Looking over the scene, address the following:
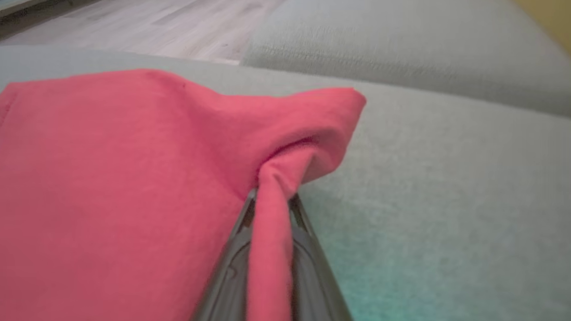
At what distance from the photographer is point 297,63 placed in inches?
16.36

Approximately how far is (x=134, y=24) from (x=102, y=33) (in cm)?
19.0

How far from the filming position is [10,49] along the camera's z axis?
1.120 ft

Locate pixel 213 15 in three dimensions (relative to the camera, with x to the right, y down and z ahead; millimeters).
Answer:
(-446, -894, 1593)

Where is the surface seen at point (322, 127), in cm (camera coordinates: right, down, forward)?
(1.4, -1.2, 9.7)

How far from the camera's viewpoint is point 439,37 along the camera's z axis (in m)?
0.404

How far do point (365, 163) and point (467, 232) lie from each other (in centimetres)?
6.4

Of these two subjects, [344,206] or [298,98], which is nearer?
[298,98]

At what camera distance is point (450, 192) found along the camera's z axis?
0.491 ft

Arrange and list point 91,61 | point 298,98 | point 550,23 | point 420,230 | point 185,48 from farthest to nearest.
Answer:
point 185,48 → point 550,23 → point 91,61 → point 420,230 → point 298,98

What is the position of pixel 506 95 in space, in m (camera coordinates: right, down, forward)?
(0.302, -0.089, 0.363)

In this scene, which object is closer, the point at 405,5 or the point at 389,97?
the point at 389,97

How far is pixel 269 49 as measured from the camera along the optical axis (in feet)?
1.405

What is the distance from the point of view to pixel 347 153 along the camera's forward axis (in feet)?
0.559

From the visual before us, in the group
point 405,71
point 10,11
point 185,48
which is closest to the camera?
point 405,71

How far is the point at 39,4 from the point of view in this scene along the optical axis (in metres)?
1.719

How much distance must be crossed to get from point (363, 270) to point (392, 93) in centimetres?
18.9

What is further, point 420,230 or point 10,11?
point 10,11

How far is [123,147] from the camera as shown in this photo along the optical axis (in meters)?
0.106

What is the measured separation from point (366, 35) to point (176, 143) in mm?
397

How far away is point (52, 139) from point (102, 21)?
194.7 centimetres

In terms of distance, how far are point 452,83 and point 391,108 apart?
21.9 cm

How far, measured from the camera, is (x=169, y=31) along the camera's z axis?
54.90 inches
